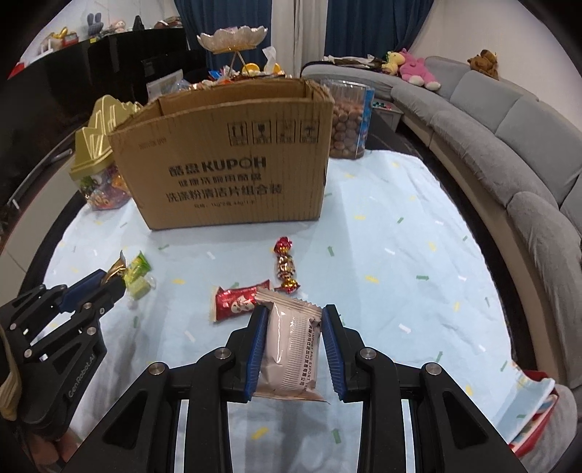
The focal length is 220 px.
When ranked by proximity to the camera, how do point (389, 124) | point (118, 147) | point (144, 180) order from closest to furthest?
point (118, 147) < point (144, 180) < point (389, 124)

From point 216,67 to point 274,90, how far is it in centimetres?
250.5

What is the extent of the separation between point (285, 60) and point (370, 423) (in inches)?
106.36

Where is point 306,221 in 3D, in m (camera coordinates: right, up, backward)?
(0.015, 0.036, -0.280)

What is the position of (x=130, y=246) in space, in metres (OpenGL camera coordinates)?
(-0.225, 0.006, -0.249)

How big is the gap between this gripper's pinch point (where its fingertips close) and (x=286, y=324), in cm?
2.0

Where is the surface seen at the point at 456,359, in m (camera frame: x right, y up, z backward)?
(0.166, -0.112, -0.165)

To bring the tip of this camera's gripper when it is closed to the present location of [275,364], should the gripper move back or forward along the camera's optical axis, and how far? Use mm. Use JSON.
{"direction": "back", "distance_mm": 33}

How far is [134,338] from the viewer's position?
0.176 m

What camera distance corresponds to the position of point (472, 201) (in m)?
0.762

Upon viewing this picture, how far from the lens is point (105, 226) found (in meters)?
0.273

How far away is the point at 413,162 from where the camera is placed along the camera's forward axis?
39.1cm

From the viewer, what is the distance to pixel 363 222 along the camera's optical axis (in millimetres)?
281

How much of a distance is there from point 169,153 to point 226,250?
0.413ft

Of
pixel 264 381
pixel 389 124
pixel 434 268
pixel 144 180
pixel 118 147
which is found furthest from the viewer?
pixel 389 124

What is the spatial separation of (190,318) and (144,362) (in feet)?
0.228

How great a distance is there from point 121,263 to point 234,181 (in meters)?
0.137

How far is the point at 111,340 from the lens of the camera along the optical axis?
16.9cm

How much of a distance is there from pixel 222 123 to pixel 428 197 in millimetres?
327

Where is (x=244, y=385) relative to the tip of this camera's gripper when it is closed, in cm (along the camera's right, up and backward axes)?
(-1.7, -0.7, 6.8)

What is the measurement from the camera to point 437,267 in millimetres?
236

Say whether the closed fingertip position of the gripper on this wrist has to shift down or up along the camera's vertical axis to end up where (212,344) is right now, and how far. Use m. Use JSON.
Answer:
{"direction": "down", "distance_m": 0.049}

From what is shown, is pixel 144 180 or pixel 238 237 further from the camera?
pixel 238 237

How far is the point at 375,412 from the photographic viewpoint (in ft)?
0.151

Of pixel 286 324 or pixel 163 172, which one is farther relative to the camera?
pixel 163 172

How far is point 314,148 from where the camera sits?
0.646 feet
